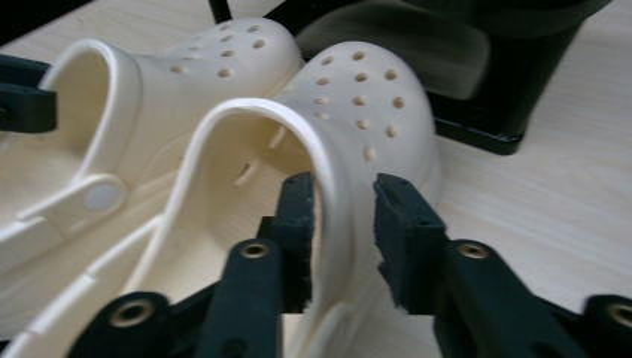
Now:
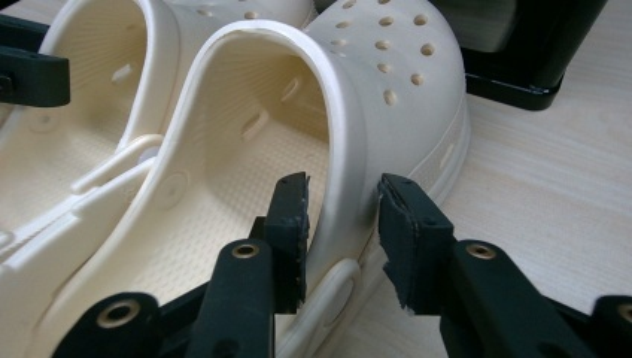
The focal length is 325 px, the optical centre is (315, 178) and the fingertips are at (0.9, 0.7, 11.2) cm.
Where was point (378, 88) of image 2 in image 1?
[358, 146]
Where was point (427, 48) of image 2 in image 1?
[398, 101]
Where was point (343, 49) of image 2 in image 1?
[326, 109]
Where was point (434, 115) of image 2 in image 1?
[406, 167]
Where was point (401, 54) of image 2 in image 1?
[376, 108]
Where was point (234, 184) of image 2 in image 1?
[231, 231]
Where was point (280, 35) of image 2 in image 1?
[272, 112]
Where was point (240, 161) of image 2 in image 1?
[236, 209]
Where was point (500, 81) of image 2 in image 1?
[471, 128]
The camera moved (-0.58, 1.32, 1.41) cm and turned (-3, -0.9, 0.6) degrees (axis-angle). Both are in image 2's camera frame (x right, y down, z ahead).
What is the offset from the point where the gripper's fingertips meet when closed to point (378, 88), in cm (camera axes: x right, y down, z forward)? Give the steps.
Match in image 1: (358, 146)
Lens distortion: small
Corrected for the turn = (358, 146) rotated by (3, 0.9, -0.6) degrees = (363, 128)
Disparity in y = 128 - 88 = 40 px
Pixels from centre = 128 - 178 = -50 px
Depth = (focal length * move down - pixels from centre * move ahead) / disparity = (325 * 1.32 - (-50) * 1.41) / 40 = (429 - (-70.5)) / 40 = 499.5 / 40 = 12.5 cm
Right of the camera = (x - centre x) * depth / focal length = (378 - 315) * 12.5 / 325 = 2.4 cm
Down from the camera = (y - centre y) * depth / focal length = (88 - 178) * 12.5 / 325 = -3.5 cm
From the fingertips = (right, down, depth) - fingertips = (2.4, -3.5, 12.5) - (0.9, 0.7, 11.2) = (1.5, -4.2, 1.3) cm
Would closing now pinch that exact spot? no
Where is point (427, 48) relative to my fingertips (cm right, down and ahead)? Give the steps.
Match in image 1: (398, 101)
Lens distortion: small
Corrected for the turn = (398, 101) rotated by (3, 0.9, -0.6) degrees = (404, 82)
Disparity in y = 82 - 48 = 34 px
Pixels from centre = 82 - 178 = -96 px
Depth = (focal length * move down - pixels from centre * move ahead) / disparity = (325 * 1.32 - (-96) * 1.41) / 34 = (429 - (-135.36)) / 34 = 564.36 / 34 = 16.6 cm
Right of the camera = (x - centre x) * depth / focal length = (427 - 315) * 16.6 / 325 = 5.7 cm
Down from the camera = (y - centre y) * depth / focal length = (48 - 178) * 16.6 / 325 = -6.6 cm
From the fingertips = (right, down, depth) - fingertips = (5.7, -6.6, 16.6) - (0.9, 0.7, 11.2) = (4.8, -7.3, 5.4) cm
Would closing now pinch that exact spot? no
